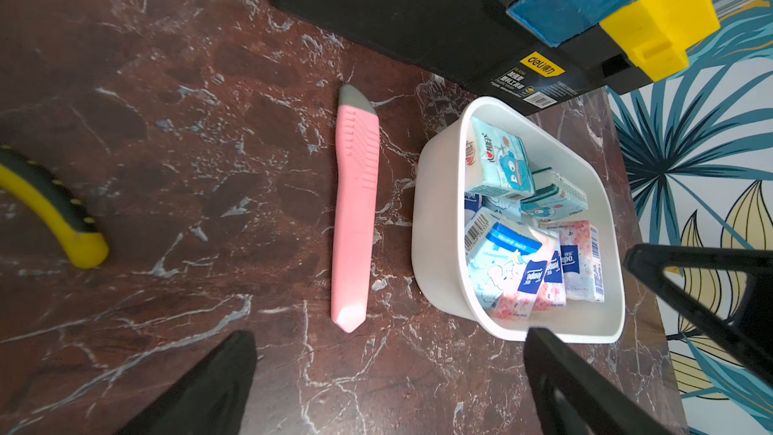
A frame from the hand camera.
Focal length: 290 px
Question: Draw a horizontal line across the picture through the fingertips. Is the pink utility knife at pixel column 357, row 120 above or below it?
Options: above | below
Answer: above

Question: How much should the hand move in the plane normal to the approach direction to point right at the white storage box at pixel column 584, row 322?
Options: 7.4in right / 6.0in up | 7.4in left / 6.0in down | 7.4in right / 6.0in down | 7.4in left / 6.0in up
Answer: 7.4in right / 6.0in down

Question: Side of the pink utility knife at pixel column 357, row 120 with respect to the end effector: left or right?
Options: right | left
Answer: left

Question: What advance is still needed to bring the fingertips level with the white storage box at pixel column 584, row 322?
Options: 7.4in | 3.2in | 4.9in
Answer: 4.9in

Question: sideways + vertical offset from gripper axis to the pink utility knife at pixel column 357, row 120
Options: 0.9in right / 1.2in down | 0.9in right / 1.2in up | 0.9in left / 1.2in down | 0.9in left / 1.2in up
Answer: 0.9in left / 1.2in up

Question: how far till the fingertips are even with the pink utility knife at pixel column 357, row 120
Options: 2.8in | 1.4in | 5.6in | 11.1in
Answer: 5.6in

